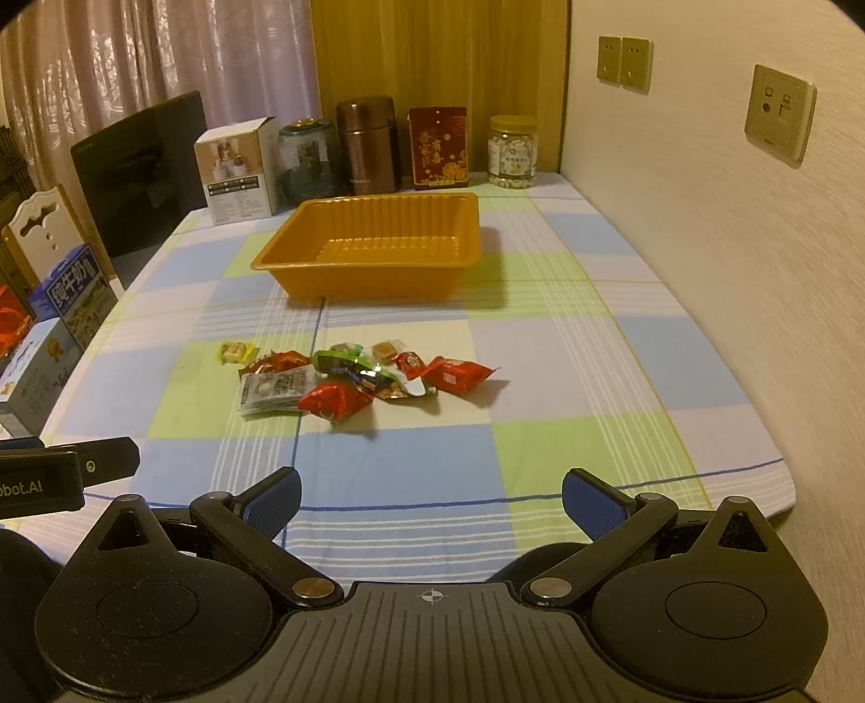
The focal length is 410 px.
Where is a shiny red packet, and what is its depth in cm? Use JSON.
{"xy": [458, 377], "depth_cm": 35.4}
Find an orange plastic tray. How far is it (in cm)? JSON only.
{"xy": [410, 245], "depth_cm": 58.0}
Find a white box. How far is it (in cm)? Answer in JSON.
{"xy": [238, 167], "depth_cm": 61.3}
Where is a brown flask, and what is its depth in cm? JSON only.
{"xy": [365, 120], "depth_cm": 62.0}
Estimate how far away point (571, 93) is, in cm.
66.0
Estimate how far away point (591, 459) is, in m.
0.316
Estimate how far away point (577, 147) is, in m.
0.701
